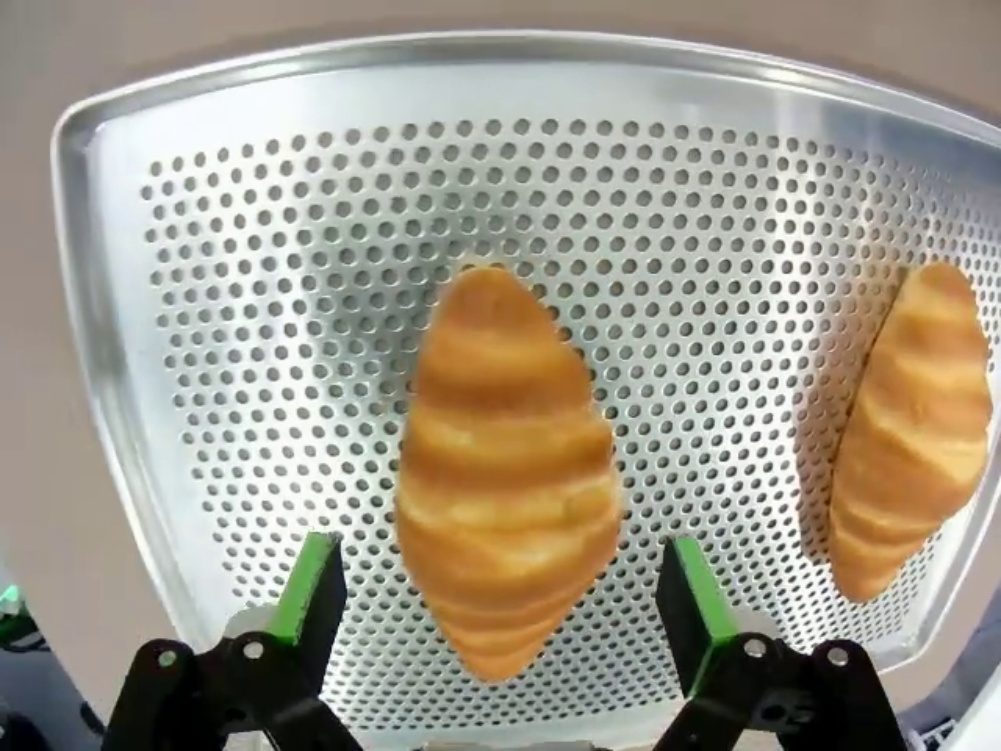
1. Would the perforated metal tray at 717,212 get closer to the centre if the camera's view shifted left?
no
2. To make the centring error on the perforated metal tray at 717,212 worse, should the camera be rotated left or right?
left
